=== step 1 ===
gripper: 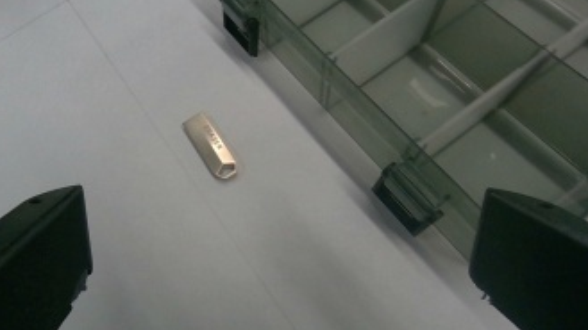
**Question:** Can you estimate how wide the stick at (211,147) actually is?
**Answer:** 14 millimetres

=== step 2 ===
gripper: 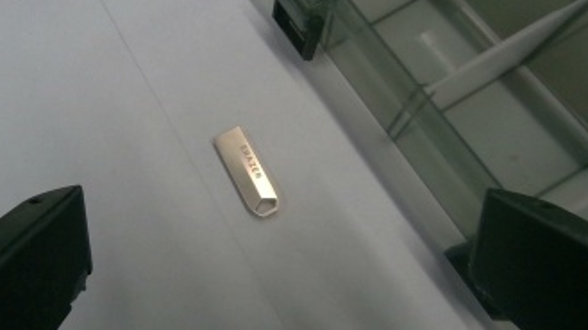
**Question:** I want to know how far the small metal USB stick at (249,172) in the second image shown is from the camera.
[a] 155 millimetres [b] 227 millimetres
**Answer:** [a] 155 millimetres

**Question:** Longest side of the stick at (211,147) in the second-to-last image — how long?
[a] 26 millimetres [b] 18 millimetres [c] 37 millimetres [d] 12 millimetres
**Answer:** [c] 37 millimetres

